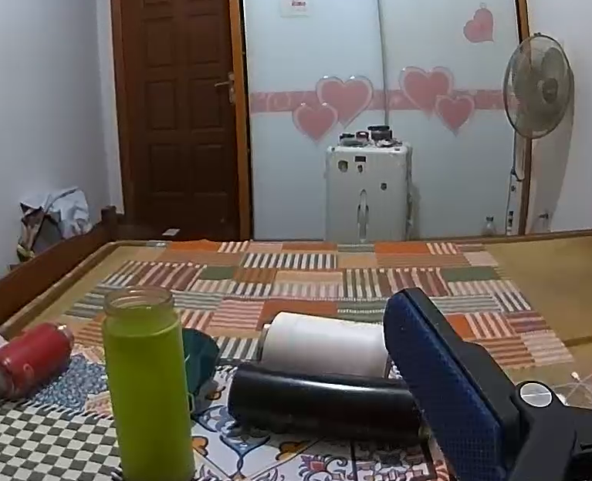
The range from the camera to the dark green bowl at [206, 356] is 19.6 in.
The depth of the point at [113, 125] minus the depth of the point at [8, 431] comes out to 98.1 in.
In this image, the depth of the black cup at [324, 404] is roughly 16.6 in.
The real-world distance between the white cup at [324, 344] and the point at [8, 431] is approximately 13.3 in.
